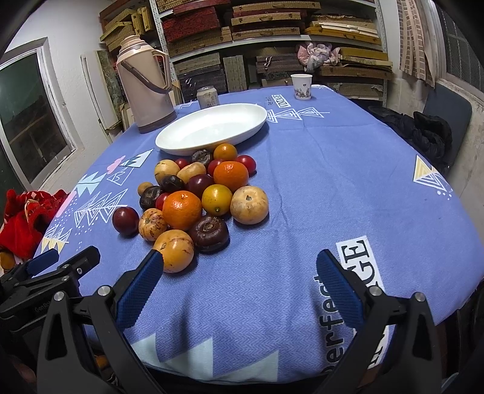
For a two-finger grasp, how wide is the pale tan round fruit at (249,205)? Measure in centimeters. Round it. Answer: 4
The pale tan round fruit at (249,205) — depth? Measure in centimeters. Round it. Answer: 19
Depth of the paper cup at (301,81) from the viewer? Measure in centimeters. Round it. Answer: 48
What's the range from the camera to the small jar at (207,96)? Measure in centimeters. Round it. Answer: 50
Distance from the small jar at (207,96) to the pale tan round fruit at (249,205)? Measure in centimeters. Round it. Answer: 46
